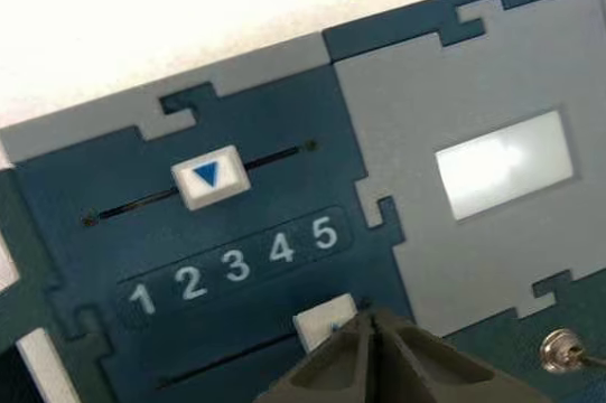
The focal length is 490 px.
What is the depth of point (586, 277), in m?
0.180
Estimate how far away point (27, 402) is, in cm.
15.7
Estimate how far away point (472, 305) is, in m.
0.172
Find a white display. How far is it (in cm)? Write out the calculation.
Location: (505, 163)
Edge pixels: (495, 131), (518, 197)
Size in pixels = √((518 − 495)² + (197 − 131)²) = 70 px
Physical size ≈ 2.4 cm
Depth = focal length × physical size ÷ size in pixels = 490 × 2.4 ÷ 70 = 16.8 cm
